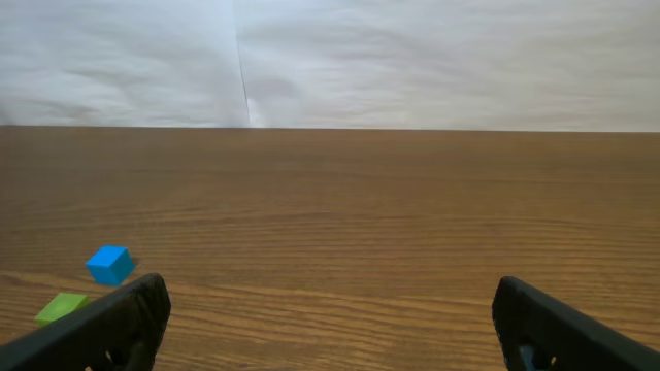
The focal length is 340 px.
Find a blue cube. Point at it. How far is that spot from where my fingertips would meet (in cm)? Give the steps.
Where the fingertips would meet: at (329, 292), depth ~ 9.9 cm
Blue cube: at (108, 264), depth ~ 32.0 cm
Forward = object depth - fingertip depth = 32.0 - 9.9 = 22.1 cm
Right of the fingertips ~ -21.0 cm
Down from the fingertips ~ 4.1 cm
Straight-line distance = sqrt(forward**2 + right**2 + down**2) = sqrt(22.1**2 + (-21.0)**2 + 4.1**2) = 30.8 cm
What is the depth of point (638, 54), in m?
0.507
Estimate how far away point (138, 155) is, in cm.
56.9
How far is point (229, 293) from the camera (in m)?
0.317
